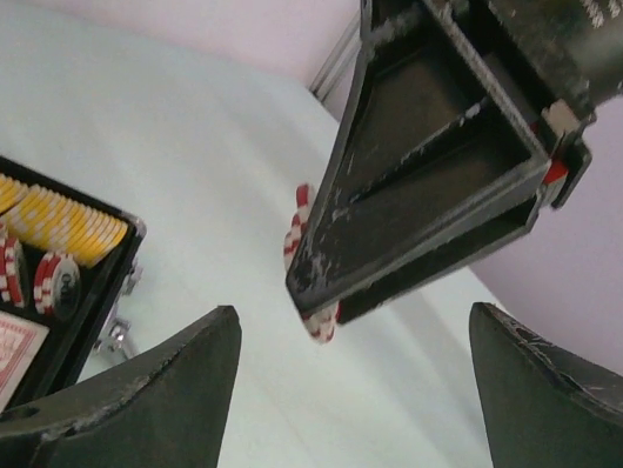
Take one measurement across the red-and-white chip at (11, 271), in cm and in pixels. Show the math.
Physical size ≈ 3.7 cm
Opposite edges: (5, 235), (17, 306)
Apparent size = √((17 − 5)² + (306 − 235)²) = 72 px
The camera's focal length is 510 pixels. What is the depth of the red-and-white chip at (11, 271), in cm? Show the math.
Distance from the camera = focal length × physical size / apparent size = 510 × 3.7 / 72 = 26.2 cm
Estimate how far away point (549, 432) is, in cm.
8.7
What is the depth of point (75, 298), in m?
0.28
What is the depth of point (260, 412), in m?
0.33
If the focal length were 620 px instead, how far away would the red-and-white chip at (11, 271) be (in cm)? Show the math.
Distance from the camera = focal length × physical size / apparent size = 620 × 3.7 / 72 = 31.9 cm
